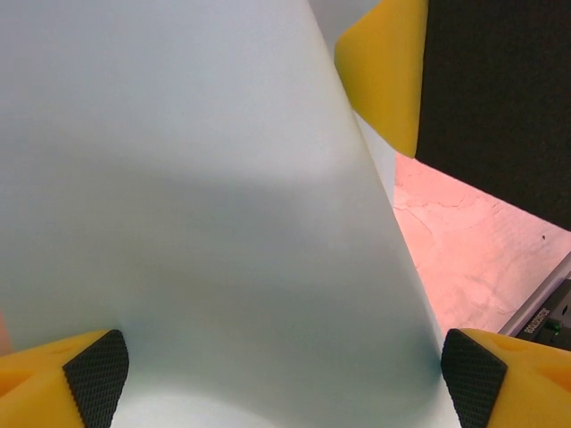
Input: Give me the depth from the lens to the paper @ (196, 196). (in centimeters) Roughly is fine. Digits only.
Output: 10
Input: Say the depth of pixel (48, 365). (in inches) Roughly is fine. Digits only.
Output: 3
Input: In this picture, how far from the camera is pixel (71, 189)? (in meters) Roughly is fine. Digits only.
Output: 0.09
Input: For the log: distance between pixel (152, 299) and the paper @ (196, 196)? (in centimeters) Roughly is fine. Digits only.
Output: 3
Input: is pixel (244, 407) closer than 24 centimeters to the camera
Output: Yes.
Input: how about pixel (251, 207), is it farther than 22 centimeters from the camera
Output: No.
